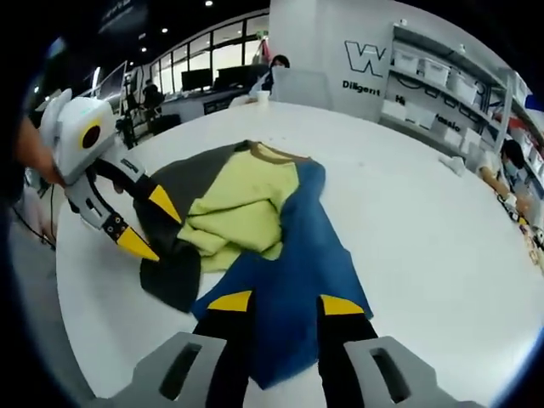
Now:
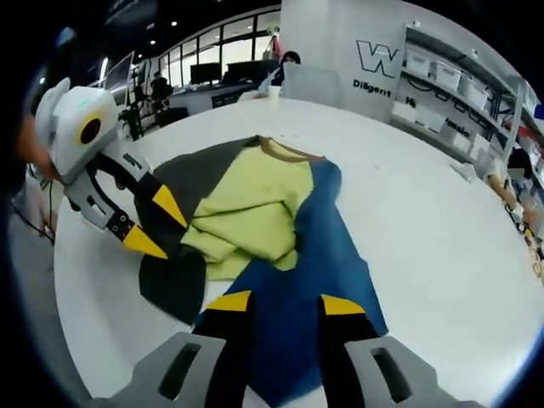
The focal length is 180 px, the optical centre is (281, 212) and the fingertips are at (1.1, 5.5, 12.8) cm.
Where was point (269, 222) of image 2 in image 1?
[257, 218]
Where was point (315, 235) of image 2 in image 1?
[299, 228]
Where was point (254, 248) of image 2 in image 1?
[244, 241]
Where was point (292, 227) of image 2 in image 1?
[278, 221]
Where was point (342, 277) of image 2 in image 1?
[326, 265]
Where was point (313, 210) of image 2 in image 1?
[297, 206]
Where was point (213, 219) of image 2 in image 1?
[207, 217]
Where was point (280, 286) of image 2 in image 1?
[270, 275]
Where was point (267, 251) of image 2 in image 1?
[255, 243]
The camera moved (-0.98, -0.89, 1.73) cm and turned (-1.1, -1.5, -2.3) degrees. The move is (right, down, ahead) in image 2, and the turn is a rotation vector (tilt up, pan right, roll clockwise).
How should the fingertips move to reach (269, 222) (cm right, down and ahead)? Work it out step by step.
In image 1: (257, 218)
Lens distortion: small
With the camera's turn undone = (257, 218) rotated by (1.1, 1.5, 2.3) degrees = (262, 214)
Parallax in y = 214 - 222 = -8 px, too small to triangulate
Depth by eye ≈ 19.4 cm
Right of the camera = (x - centre x) × depth / focal length = (269 - 281) × 19.4 / 180 = -1.3 cm
Down from the camera = (y - centre y) × depth / focal length = (222 - 212) × 19.4 / 180 = 1.1 cm
From the fingertips = (right, down, depth) - fingertips = (-1.3, 1.1, 19.4) - (1.1, 5.5, 12.8) = (-2.4, -4.4, 6.6) cm
Would the fingertips close on that exact spot? no
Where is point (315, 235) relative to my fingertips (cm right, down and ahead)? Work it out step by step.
In image 1: (299, 228)
Lens distortion: small
With the camera's turn undone = (299, 228) rotated by (1.1, 1.5, 2.3) degrees = (303, 225)
Parallax in x = 303 - 315 = -12 px
Pixels from centre = 303 - 281 = 22 px
Depth = (focal length × move right - pixels from centre × move ahead) / parallax = (180 × (-0.98) - 22 × 1.73) / (-12) = (-176.4 - 38.06) / (-12) = -214.46 / (-12) = 17.9 cm
Right of the camera = (x - centre x) × depth / focal length = (315 - 281) × 17.9 / 180 = 3.4 cm
Down from the camera = (y - centre y) × depth / focal length = (235 - 212) × 17.9 / 180 = 2.3 cm
From the fingertips = (right, down, depth) - fingertips = (3.4, 2.3, 17.9) - (1.1, 5.5, 12.8) = (2.3, -3.2, 5.1) cm
Would the fingertips close on that exact spot? no
